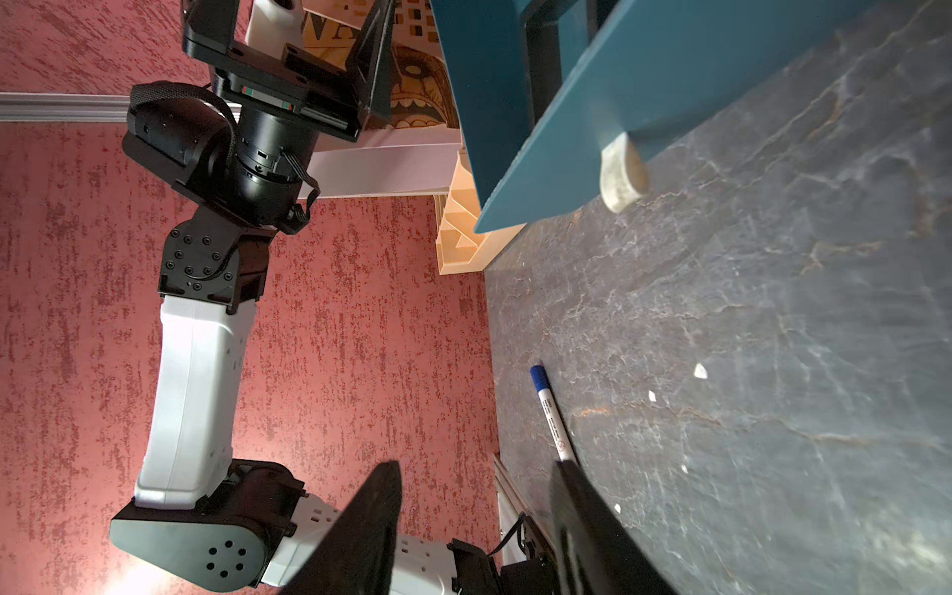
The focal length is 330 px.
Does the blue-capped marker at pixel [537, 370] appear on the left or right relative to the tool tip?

right

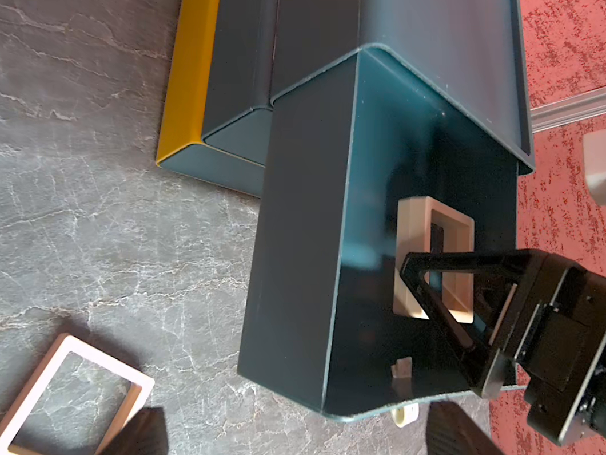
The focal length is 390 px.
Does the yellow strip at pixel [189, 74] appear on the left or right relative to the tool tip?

left

